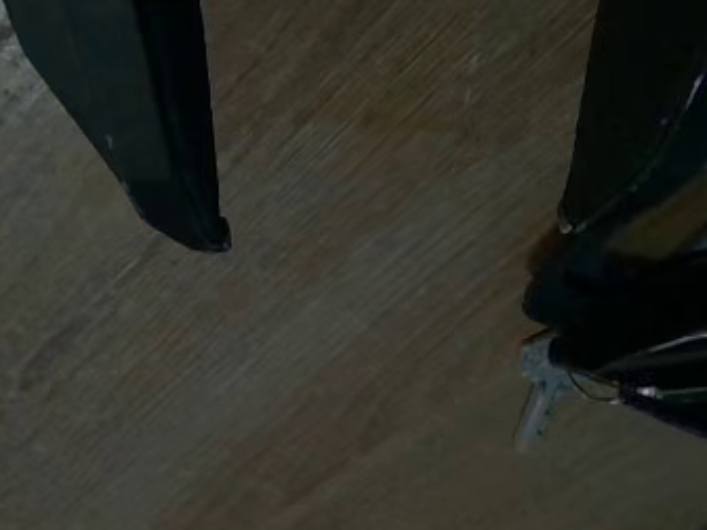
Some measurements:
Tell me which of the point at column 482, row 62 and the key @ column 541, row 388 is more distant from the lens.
The key @ column 541, row 388.
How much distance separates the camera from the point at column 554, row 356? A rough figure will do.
202 millimeters.
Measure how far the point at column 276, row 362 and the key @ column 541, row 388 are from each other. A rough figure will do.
72 millimeters.
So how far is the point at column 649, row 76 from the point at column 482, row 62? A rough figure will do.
57 millimeters.
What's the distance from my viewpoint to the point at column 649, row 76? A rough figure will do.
87 millimeters.
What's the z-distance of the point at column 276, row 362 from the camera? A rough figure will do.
193 millimeters.
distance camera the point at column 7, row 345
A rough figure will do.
175 millimeters.
